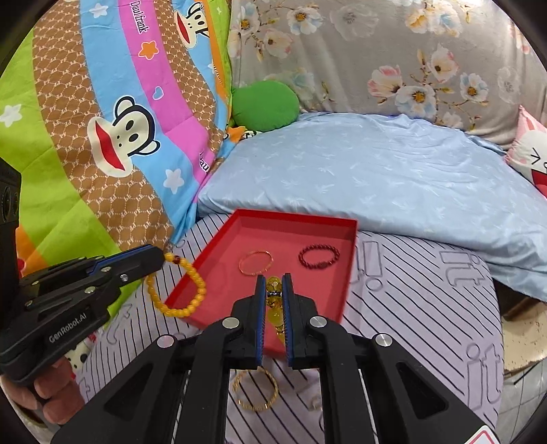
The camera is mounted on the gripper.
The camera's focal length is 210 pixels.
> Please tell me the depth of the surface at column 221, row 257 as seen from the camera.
15.7 inches
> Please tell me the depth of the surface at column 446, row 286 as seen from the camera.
9.9 inches
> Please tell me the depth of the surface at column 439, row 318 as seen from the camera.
8.6 inches
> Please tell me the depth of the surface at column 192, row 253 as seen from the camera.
16.7 inches
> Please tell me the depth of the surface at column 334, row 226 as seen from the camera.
14.6 inches
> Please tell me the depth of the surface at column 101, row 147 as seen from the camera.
12.9 inches
